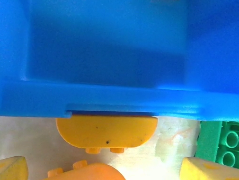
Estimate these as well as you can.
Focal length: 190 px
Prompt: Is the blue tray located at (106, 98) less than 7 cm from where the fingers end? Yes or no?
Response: Yes.

